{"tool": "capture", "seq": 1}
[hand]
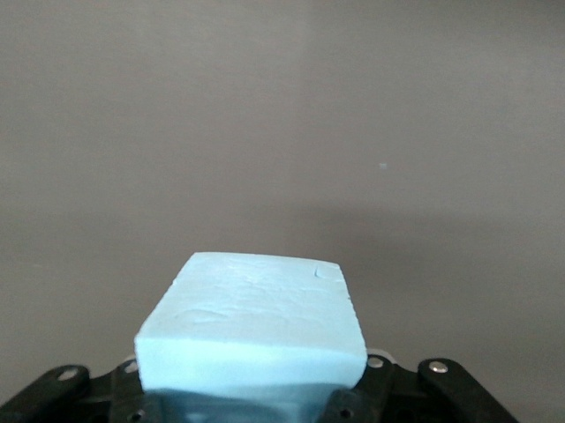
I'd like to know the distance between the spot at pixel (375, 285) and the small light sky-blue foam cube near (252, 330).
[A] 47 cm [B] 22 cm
[A]
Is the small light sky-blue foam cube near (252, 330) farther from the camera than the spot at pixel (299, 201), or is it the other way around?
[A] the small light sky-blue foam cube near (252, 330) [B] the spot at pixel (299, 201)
[B]
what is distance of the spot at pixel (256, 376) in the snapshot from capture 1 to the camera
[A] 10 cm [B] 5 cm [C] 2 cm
[A]
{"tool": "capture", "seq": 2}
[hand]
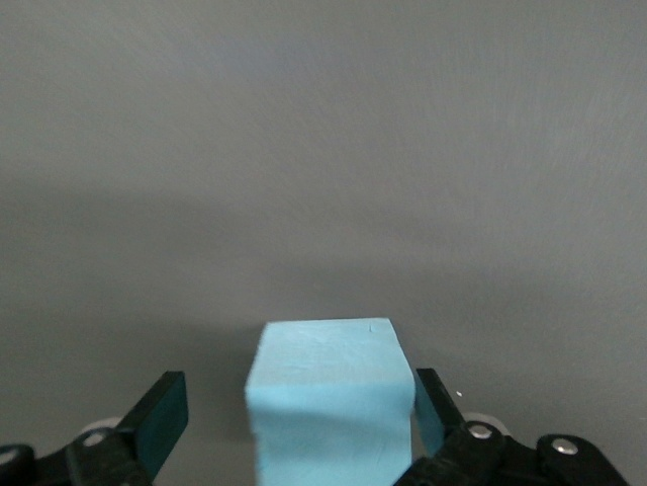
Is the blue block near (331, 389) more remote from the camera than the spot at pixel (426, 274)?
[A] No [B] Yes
[A]
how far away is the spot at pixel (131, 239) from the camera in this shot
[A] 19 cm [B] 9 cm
[A]
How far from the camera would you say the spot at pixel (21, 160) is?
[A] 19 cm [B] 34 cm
[A]
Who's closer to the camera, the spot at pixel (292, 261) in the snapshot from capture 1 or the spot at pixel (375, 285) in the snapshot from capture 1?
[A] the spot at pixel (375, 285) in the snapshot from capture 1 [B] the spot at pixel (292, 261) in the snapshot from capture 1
[B]
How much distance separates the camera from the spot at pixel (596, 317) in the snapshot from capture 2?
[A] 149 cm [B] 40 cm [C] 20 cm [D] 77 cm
[C]
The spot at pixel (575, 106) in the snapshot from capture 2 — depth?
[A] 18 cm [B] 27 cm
[A]
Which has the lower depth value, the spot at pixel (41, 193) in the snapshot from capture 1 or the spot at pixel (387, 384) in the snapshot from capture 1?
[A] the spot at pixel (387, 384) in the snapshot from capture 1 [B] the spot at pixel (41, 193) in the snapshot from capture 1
[A]
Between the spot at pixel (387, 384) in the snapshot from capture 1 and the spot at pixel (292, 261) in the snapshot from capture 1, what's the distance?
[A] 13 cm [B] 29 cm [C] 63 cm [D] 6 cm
[D]
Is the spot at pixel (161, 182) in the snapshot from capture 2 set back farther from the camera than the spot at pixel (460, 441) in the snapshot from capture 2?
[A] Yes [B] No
[A]
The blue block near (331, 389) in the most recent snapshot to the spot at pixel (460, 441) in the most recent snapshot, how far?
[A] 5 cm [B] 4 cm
[A]
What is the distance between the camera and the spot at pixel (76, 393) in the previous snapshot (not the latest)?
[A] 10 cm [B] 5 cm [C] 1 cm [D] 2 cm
[A]
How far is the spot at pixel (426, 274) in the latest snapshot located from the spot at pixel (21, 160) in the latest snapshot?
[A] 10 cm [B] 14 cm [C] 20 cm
[C]
